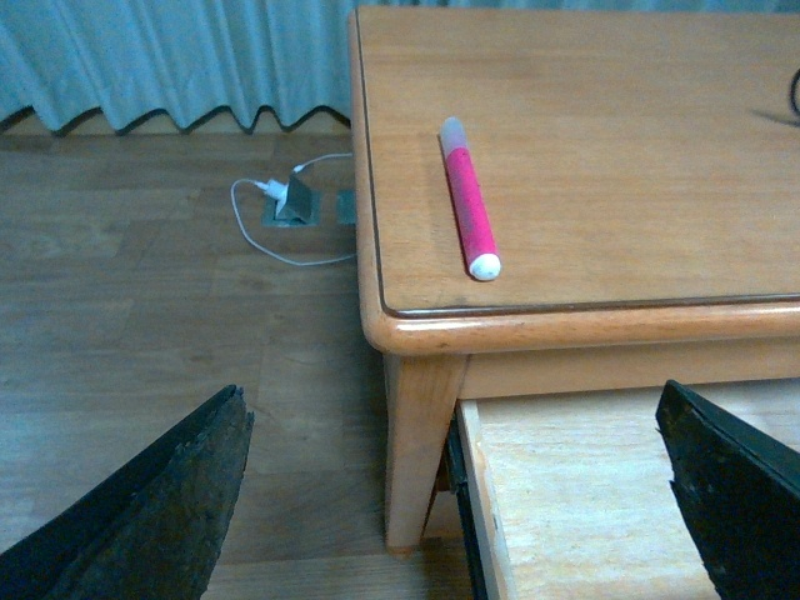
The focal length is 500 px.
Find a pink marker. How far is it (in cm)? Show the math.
Position in the image: (469, 199)
Edge pixels: (452, 203), (481, 196)
Size in the image = √((481 − 452)² + (203 − 196)²) = 30 px
Real size ≈ 1.7 cm
Distance = focal length × real size ÷ size in the image = 500 × 1.7 ÷ 30 = 28.3 cm
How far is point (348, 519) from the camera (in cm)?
66.5
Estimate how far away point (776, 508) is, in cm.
7.0
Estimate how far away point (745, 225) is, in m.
0.287
